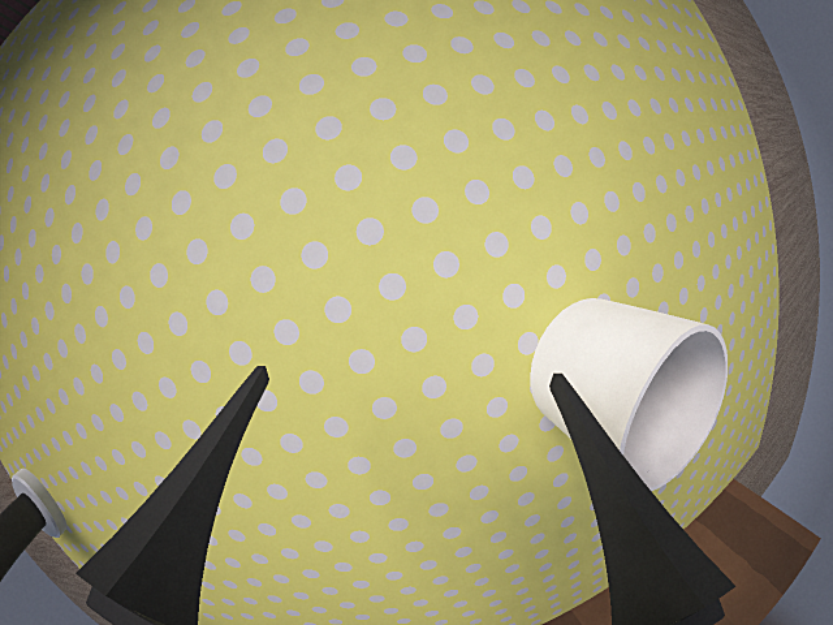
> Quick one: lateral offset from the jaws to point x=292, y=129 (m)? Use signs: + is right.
-0.064
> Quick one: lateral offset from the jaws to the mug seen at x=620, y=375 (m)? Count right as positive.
0.090
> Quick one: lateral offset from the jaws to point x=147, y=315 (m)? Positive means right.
-0.160
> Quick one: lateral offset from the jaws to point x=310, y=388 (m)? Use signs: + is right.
-0.057
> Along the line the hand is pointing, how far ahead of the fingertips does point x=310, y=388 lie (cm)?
4.2
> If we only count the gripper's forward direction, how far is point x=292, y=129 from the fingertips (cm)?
8.6
